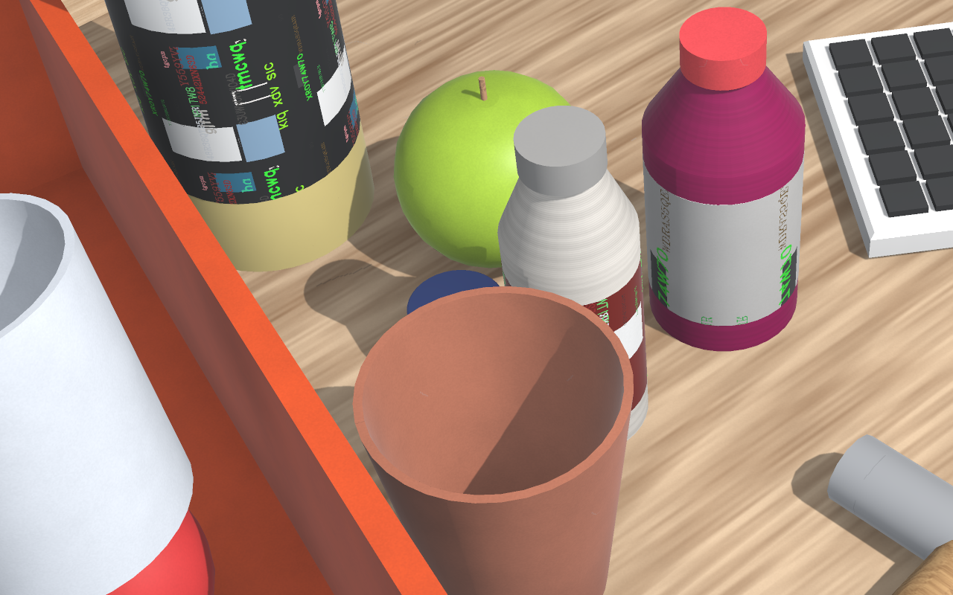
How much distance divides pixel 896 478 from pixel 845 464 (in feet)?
0.060

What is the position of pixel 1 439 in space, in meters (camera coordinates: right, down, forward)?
(-0.133, 0.040, 0.464)

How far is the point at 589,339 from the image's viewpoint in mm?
533

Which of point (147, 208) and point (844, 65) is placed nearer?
point (147, 208)

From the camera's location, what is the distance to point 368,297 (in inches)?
27.05

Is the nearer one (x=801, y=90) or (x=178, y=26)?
(x=178, y=26)

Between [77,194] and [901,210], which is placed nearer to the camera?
[901,210]

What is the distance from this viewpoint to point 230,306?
0.523m

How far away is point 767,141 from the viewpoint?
0.578 m

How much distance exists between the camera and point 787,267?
0.626m

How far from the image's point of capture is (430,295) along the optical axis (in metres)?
0.639

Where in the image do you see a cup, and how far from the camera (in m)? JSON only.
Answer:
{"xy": [498, 431], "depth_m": 0.579}

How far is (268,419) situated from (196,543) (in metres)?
0.051

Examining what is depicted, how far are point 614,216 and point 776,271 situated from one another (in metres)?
0.100

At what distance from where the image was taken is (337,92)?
66.8 centimetres

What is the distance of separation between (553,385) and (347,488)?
0.370ft

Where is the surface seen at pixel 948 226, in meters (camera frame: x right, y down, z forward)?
(0.189, -0.028, 0.661)

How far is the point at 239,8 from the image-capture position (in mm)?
608
